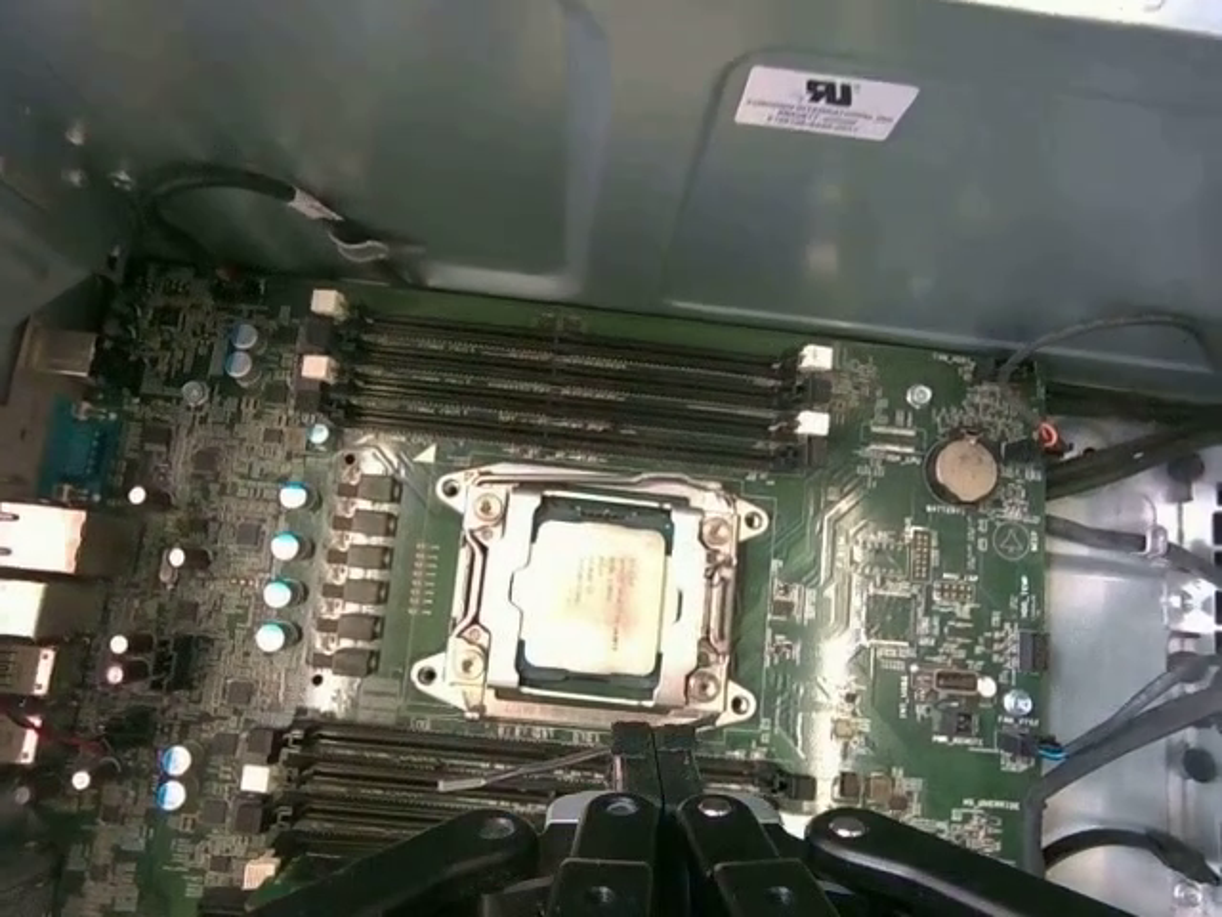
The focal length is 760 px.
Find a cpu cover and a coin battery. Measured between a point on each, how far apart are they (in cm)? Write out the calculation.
Cpu cover: at (713, 595), depth ≈ 22.8 cm
Coin battery: at (963, 465), depth ≈ 23.8 cm
Offset in the image plane ≈ 9.0 cm
Depth offset = 23.8 - 22.8 = 1.0 cm
Straight-line distance = √(offset in the image plane² + depth offset²) = √(9.0² + 1.0²) = 9.1 cm
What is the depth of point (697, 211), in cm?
18.2
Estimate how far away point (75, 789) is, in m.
0.213
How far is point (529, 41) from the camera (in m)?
0.132
